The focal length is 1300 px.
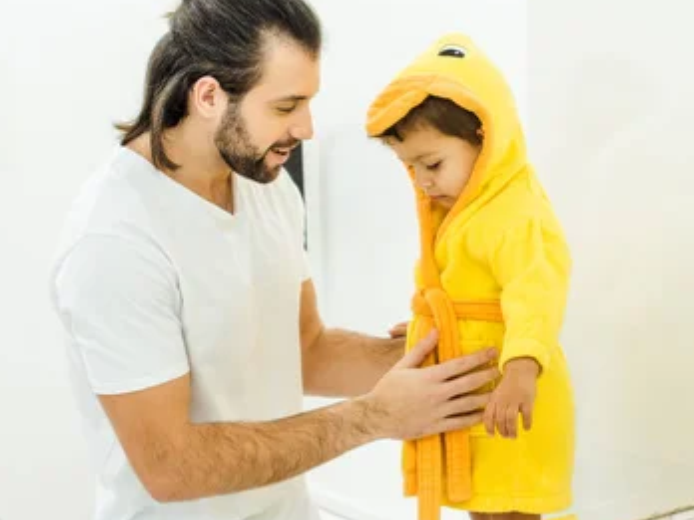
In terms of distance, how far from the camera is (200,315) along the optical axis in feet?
3.66

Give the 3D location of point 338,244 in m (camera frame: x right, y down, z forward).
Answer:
(-0.01, -0.01, 1.19)

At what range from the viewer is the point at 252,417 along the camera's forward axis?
3.79 feet

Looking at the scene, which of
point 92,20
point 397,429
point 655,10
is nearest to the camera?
point 92,20

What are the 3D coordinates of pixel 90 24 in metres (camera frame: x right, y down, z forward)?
(-0.20, -0.18, 1.04)

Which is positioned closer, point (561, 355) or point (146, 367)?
point (146, 367)

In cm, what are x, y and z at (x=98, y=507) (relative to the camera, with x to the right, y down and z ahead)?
(-20, 20, 106)

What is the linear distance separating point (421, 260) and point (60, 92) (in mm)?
392

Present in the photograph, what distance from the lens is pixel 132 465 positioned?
108 cm

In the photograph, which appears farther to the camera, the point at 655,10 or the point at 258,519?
the point at 655,10

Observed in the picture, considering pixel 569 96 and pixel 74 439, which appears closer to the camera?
pixel 74 439

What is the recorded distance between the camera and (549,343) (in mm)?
1323

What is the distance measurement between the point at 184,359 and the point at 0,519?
0.63 feet

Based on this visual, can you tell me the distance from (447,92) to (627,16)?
38 cm

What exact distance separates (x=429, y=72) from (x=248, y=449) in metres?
0.38

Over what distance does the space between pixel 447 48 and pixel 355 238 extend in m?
0.20

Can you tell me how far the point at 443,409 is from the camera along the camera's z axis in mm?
1263

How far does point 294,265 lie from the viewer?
3.85ft

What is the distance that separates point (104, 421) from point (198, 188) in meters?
0.21

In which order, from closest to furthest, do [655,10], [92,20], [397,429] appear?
[92,20] → [397,429] → [655,10]

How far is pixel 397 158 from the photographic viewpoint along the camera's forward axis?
1.23 meters

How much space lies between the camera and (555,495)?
1370mm

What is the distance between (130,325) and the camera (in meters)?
1.06
